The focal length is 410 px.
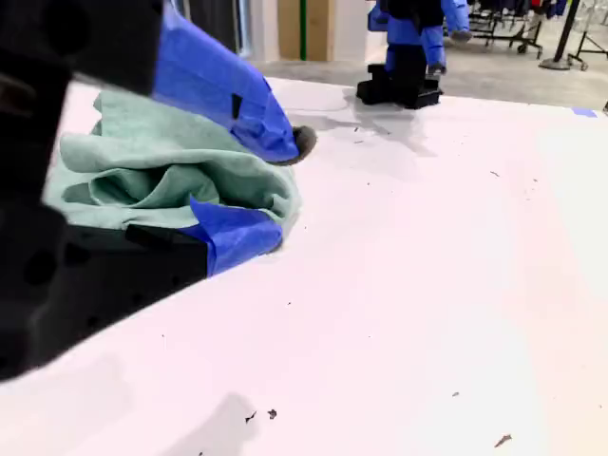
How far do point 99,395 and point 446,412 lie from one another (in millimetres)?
73

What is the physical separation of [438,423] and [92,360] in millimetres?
78

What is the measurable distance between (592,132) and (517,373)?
0.497ft

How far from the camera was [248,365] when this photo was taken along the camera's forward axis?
3.73 inches

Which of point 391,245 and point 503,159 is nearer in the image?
point 391,245

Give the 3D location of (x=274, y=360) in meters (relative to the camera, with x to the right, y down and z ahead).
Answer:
(-0.012, 0.036, 0.096)

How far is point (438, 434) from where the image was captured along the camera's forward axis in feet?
0.273

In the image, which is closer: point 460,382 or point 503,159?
point 460,382

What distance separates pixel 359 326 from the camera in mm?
104

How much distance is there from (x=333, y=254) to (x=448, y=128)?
10.9 centimetres

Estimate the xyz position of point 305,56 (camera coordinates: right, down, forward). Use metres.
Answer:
(-0.069, -0.621, 1.423)

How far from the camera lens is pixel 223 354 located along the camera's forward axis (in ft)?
0.319

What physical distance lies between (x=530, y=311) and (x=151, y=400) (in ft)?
0.307

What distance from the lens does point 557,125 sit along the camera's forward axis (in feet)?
0.649

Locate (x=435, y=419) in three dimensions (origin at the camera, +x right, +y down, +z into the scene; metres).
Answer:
(0.023, 0.045, 0.085)

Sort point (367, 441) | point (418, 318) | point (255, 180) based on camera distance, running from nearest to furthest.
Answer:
point (367, 441) → point (418, 318) → point (255, 180)

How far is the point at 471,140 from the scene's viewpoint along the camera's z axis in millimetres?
188

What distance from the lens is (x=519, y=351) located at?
0.099 metres

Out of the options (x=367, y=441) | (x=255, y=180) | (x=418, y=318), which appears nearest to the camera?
(x=367, y=441)

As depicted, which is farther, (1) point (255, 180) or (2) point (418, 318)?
(1) point (255, 180)

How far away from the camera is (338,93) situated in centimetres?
24.3

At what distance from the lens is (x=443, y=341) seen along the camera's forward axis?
0.100m

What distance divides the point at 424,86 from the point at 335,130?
0.188ft
